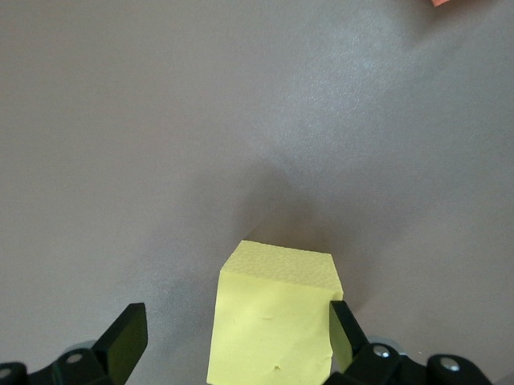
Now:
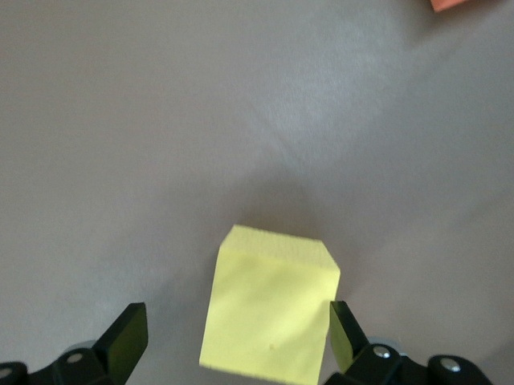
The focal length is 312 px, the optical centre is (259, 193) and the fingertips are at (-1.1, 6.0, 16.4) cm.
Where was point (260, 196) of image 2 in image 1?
[265, 213]
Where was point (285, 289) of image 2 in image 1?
[288, 311]
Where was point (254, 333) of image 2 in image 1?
[259, 355]
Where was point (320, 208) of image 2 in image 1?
[327, 222]
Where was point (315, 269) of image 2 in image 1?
[317, 289]
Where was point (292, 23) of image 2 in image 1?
[284, 35]
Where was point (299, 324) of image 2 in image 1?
[303, 346]
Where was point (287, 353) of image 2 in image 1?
[293, 375]
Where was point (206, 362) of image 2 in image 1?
[213, 382]
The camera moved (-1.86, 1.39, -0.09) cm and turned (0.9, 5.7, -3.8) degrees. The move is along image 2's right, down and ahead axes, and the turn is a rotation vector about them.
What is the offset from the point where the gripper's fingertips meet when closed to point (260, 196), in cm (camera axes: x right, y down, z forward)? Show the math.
In image 1: (265, 213)
Lens distortion: small
Corrected for the turn = (265, 213) rotated by (-0.9, -5.7, 3.8) degrees = (232, 217)
Parallax in x = 232 - 260 = -28 px
Pixels from centre = 232 - 259 = -27 px
Depth = (focal length * move right - pixels from centre * move ahead) / parallax = (312 * (-1.86) - (-27) * (-0.09)) / (-28) = (-580.32 - 2.43) / (-28) = -582.75 / (-28) = 20.8 cm
Right of the camera = (x - centre x) * depth / focal length = (260 - 259) * 20.8 / 312 = 0.1 cm
Down from the camera = (y - centre y) * depth / focal length = (196 - 193) * 20.8 / 312 = 0.2 cm
From the fingertips = (right, down, depth) - fingertips = (0.1, 0.2, 20.8) - (-1.1, 6.0, 16.4) = (1.2, -5.8, 4.4) cm
Is that point where the fingertips would close? no
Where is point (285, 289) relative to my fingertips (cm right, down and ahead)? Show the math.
In image 1: (288, 311)
Lens distortion: small
Corrected for the turn = (288, 311) rotated by (-0.9, -5.7, 3.8) degrees = (249, 317)
Parallax in x = 249 - 285 = -36 px
Pixels from centre = 249 - 259 = -10 px
Depth = (focal length * move right - pixels from centre * move ahead) / parallax = (312 * (-1.86) - (-10) * (-0.09)) / (-36) = (-580.32 - 0.9) / (-36) = -581.22 / (-36) = 16.1 cm
Right of the camera = (x - centre x) * depth / focal length = (285 - 259) * 16.1 / 312 = 1.3 cm
Down from the camera = (y - centre y) * depth / focal length = (289 - 193) * 16.1 / 312 = 5.0 cm
From the fingertips = (right, down, depth) - fingertips = (1.3, 5.0, 16.1) - (-1.1, 6.0, 16.4) = (2.4, -1.0, -0.3) cm
Is that point where the fingertips would close? maybe
